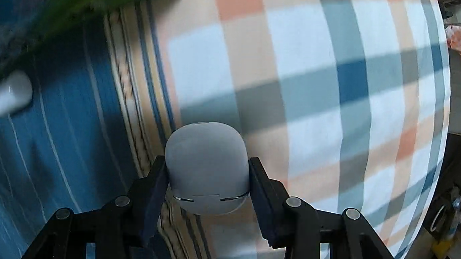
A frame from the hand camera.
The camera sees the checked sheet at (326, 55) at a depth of 12.6 cm.
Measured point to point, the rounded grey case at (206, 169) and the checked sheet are 11.1 cm apart.
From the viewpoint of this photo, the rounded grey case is 9.9 cm away.
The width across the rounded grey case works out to 4.1 cm.
